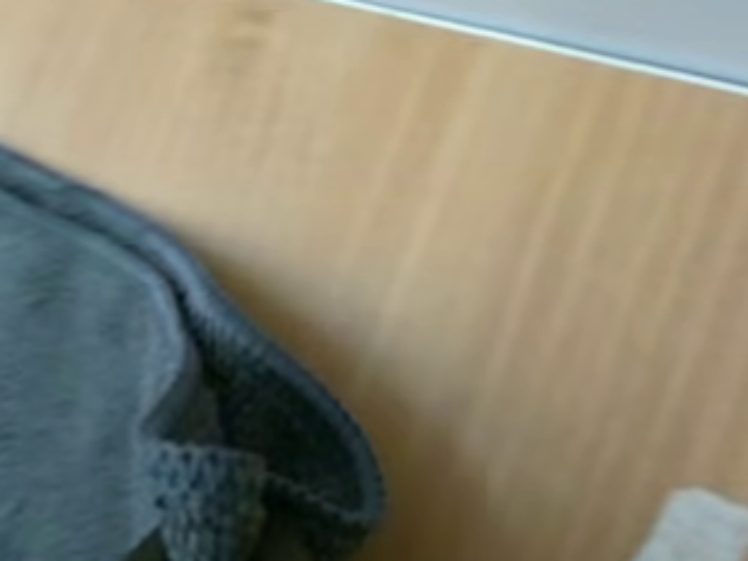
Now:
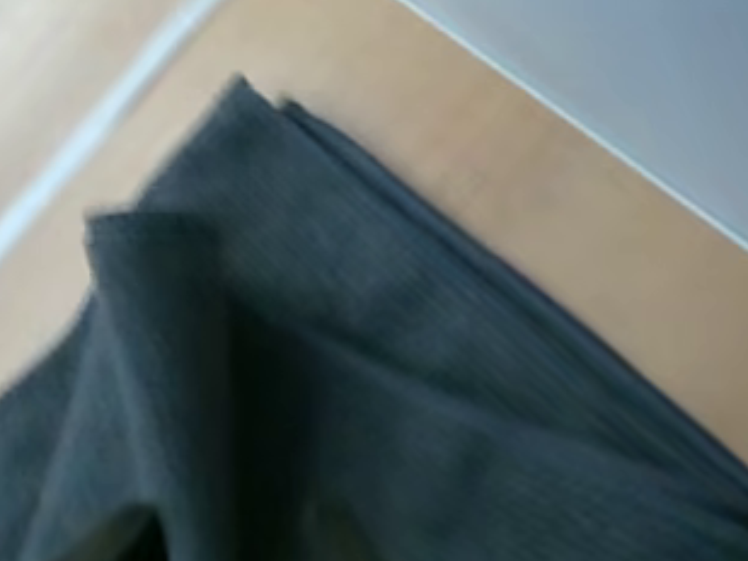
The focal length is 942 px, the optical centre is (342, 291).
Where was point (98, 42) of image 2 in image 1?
out of view
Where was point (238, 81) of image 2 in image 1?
out of view
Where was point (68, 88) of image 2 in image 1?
out of view
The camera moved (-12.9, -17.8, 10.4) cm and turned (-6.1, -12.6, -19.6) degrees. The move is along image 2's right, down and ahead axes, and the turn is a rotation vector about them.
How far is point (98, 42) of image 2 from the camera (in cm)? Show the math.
In image 1: out of view, so can't triangulate
Estimated depth ≈ 29.6 cm
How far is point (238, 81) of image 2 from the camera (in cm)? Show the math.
In image 1: out of view, so can't triangulate
Estimated depth ≈ 25.4 cm
